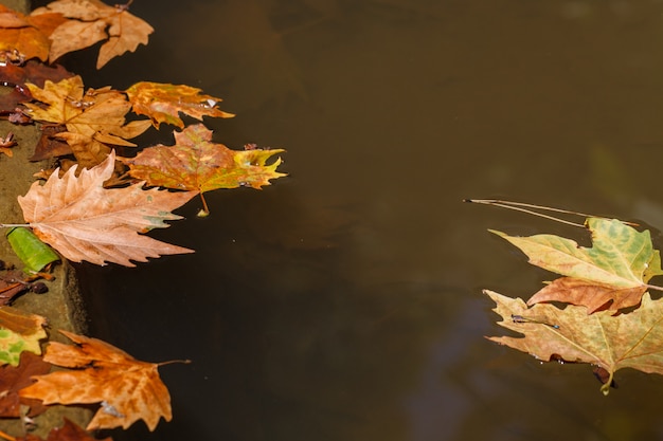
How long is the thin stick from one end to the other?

15.2 cm end to end.

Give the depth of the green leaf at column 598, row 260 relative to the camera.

Estimated at 85.4 cm.

